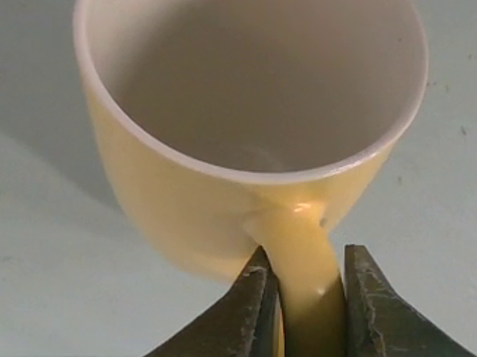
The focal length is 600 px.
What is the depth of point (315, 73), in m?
0.176
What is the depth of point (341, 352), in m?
0.118
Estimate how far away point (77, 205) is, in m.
0.225
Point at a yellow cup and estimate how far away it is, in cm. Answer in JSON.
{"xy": [251, 42], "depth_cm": 17.9}
